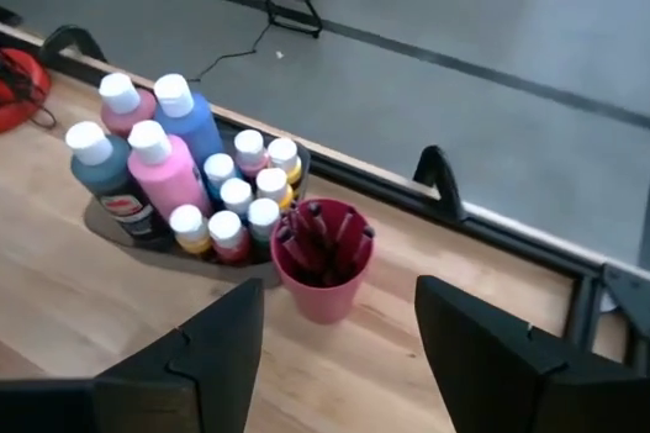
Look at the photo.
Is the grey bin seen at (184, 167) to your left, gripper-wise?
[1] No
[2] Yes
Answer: 2
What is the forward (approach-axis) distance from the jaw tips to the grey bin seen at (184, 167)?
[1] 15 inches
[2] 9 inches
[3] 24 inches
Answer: 2
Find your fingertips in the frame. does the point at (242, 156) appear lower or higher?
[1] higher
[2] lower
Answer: 1
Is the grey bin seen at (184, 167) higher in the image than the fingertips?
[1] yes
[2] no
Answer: 1
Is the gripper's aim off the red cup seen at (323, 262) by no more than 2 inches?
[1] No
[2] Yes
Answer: 1
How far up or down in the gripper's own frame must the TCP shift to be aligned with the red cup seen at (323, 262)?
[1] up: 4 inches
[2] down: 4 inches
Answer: 2
